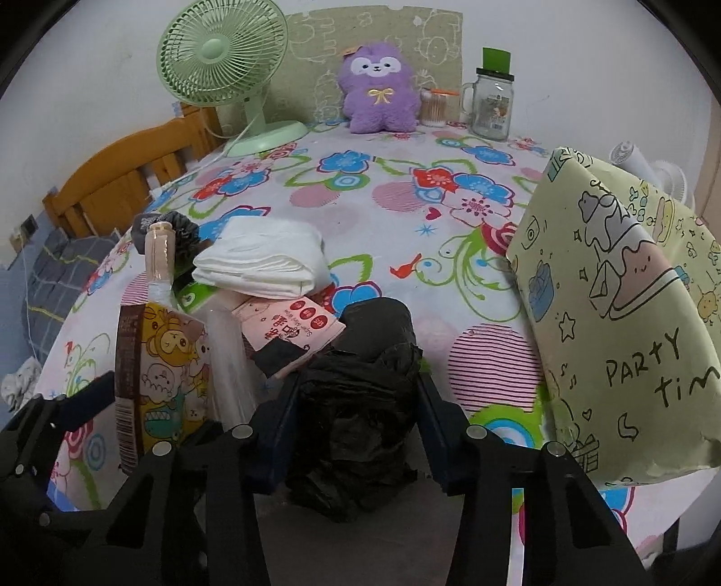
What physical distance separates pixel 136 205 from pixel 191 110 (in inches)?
15.09

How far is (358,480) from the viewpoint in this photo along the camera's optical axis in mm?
88

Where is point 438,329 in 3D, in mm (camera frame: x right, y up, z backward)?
(46, -12, -155)

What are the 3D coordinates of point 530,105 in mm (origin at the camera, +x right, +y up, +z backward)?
(401, 474, -420)

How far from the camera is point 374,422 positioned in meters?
0.097

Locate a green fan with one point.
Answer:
(225, 58)

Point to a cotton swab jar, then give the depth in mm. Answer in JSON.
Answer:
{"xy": [435, 105], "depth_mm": 411}

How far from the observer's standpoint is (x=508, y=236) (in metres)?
0.208

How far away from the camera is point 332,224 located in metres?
0.229

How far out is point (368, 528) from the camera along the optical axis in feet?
0.302

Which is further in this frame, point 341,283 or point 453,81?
point 453,81

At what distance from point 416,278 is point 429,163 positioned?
0.214m

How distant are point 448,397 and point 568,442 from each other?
0.067m

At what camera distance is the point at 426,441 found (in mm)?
88

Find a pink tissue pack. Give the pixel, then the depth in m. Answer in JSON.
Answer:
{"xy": [288, 328], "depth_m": 0.132}

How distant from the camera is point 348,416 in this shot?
0.096 metres

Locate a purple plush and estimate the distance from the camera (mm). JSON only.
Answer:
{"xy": [379, 85], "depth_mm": 361}

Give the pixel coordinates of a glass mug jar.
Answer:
(493,104)

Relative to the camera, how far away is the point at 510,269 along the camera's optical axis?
18.2cm

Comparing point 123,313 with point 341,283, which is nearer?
point 123,313

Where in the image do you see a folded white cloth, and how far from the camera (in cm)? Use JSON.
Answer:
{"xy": [266, 257], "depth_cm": 14.4}

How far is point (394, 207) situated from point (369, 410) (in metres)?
0.196

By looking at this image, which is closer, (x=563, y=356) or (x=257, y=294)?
(x=563, y=356)
